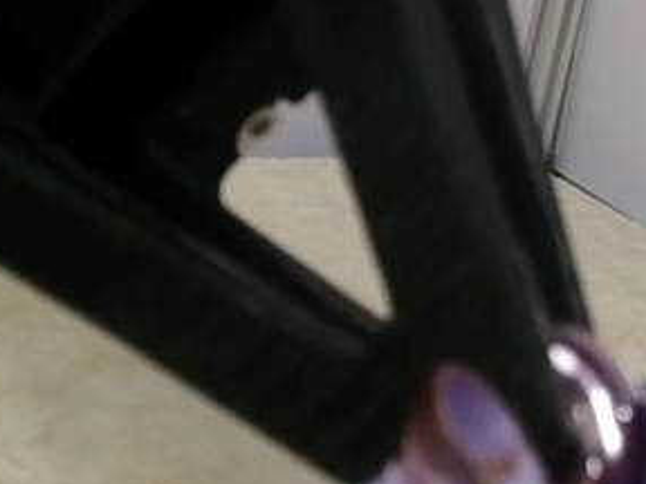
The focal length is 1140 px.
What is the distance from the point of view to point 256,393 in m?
0.092

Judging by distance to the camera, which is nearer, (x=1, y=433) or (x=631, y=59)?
(x=1, y=433)

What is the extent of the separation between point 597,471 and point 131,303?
0.040 metres

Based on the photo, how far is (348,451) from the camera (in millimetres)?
89

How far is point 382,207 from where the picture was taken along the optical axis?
0.288 feet

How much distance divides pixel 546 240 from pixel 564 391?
2.2cm

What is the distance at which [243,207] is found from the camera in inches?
28.34

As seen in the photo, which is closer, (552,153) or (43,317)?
(43,317)

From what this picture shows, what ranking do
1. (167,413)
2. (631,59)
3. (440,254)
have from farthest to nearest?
(631,59), (167,413), (440,254)

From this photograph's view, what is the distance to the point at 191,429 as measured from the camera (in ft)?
1.515

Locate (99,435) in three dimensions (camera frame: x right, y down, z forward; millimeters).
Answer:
(-88, 76, 446)

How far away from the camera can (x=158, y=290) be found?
0.307ft

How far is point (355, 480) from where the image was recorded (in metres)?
0.089

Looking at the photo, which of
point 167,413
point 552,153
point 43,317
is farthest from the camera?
point 552,153

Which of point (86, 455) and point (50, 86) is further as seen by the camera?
point (86, 455)

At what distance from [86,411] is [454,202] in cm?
39.7

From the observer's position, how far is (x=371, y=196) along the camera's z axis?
0.088 meters

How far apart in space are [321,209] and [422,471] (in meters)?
0.657

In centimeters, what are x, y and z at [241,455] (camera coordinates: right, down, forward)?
(-3.3, 8.4, 44.9)

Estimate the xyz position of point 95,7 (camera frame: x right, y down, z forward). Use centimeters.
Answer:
(-2.1, -2.2, 10.4)

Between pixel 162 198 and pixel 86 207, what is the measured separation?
0.113 feet

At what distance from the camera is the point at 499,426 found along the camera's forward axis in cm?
8.3

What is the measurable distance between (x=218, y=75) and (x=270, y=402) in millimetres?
50
